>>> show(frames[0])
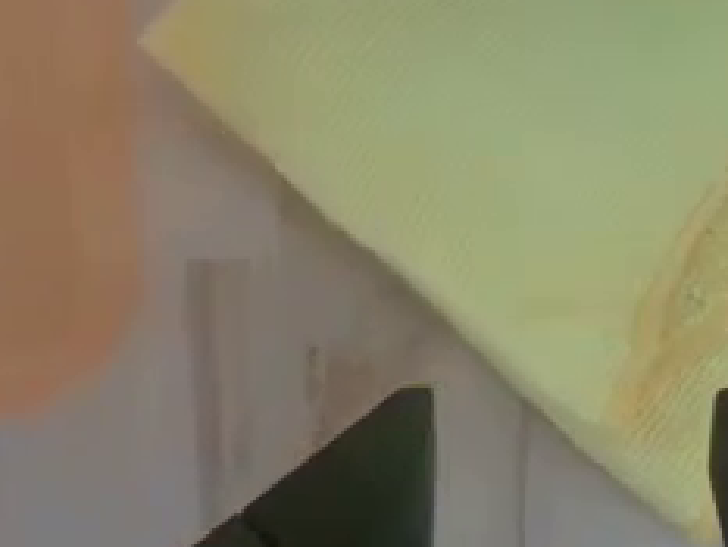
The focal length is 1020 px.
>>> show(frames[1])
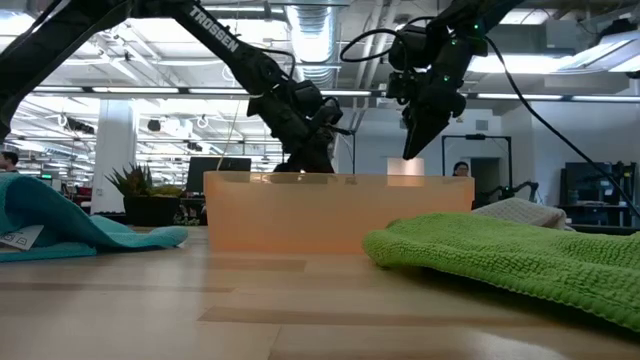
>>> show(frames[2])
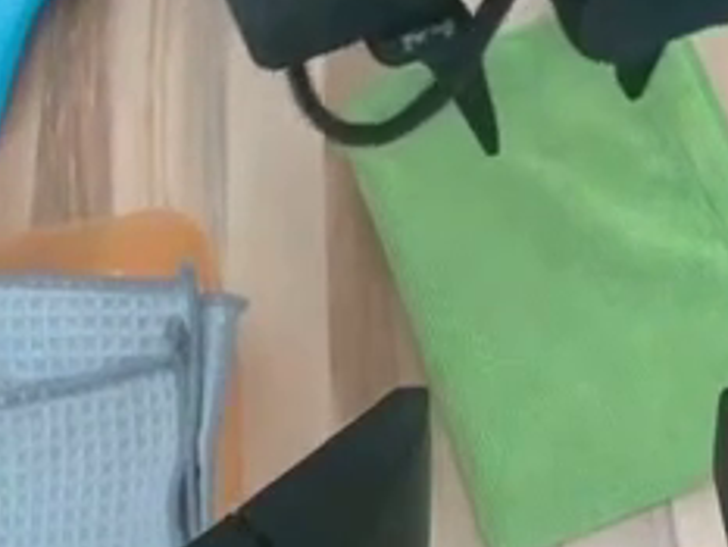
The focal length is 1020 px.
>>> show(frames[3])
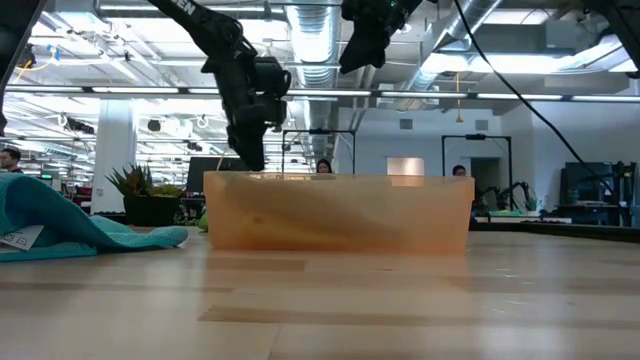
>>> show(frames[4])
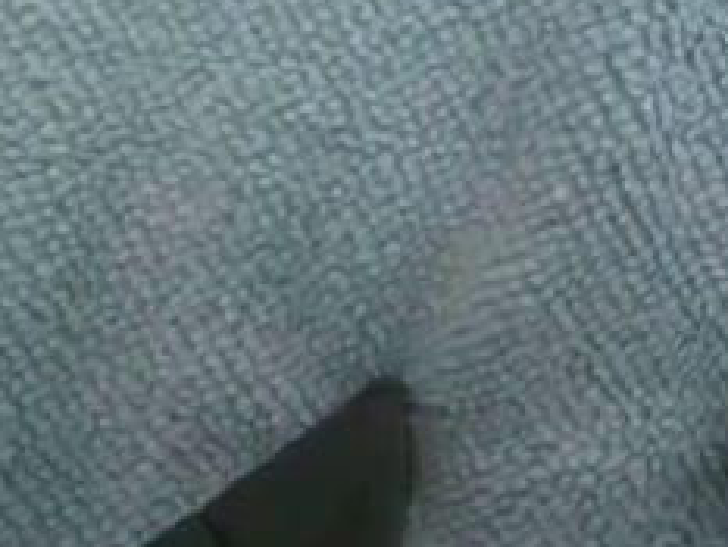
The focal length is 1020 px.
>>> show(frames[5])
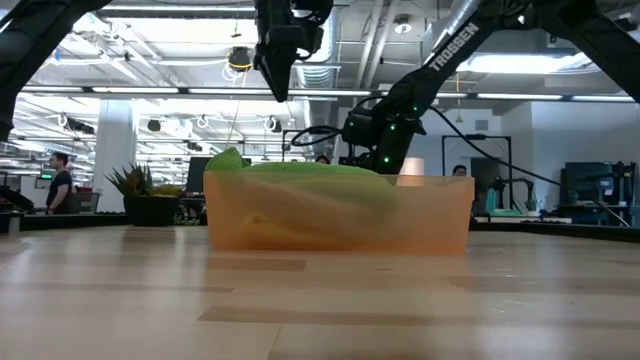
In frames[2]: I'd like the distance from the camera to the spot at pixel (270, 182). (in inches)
18.0

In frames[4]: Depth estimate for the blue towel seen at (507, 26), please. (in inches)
4.1

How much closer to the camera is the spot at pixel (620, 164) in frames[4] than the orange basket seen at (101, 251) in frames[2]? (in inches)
11.9

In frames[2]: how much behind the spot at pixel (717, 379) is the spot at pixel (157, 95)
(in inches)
4.0

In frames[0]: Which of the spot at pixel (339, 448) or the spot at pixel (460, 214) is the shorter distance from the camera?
spot at pixel (339, 448)

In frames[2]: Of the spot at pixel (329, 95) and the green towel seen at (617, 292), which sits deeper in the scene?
spot at pixel (329, 95)

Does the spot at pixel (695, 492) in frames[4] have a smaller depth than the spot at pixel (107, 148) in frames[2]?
yes

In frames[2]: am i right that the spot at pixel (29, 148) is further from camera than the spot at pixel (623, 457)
yes

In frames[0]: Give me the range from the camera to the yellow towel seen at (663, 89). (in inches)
8.7

